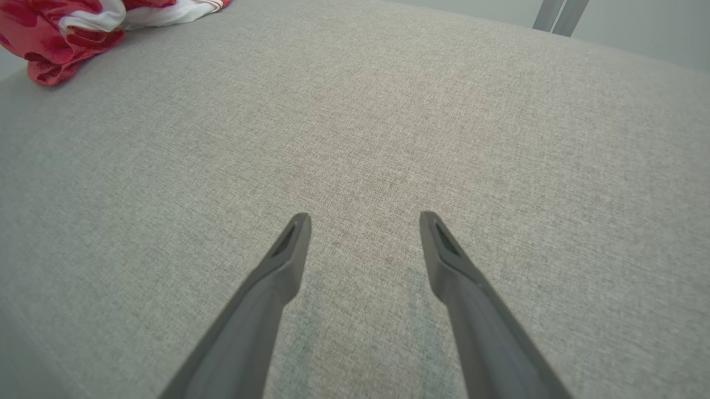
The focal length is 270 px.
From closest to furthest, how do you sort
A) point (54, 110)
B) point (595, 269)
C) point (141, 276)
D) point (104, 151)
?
1. point (595, 269)
2. point (141, 276)
3. point (104, 151)
4. point (54, 110)

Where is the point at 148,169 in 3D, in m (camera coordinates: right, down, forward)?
(-0.143, -0.020, 0.185)

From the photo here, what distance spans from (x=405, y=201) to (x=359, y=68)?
0.462 feet

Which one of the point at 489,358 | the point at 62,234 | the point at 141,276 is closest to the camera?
the point at 489,358

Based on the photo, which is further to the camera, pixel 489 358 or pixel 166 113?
pixel 166 113

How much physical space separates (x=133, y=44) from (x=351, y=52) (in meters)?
0.254

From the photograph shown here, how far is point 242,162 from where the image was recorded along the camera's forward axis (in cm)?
18.1

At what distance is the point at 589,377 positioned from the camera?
0.349ft

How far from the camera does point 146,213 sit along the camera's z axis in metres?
0.168

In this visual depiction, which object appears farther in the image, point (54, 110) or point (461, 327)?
point (54, 110)

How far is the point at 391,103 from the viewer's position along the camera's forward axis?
0.203 metres

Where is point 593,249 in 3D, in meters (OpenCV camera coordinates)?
(0.120, 0.026, 0.134)

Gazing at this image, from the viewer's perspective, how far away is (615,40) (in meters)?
0.487

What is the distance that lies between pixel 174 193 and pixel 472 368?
0.185 metres

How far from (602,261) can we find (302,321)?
0.149 metres

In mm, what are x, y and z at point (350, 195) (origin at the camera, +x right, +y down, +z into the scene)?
(-2, -2, 160)

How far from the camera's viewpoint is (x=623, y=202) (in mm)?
147

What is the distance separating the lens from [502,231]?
0.464 ft

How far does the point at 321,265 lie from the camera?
140 millimetres

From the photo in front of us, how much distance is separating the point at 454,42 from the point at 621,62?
0.157m

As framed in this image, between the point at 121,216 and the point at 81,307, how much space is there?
0.055 m

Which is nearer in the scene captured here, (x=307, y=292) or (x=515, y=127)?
(x=307, y=292)

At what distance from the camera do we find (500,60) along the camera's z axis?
237 millimetres
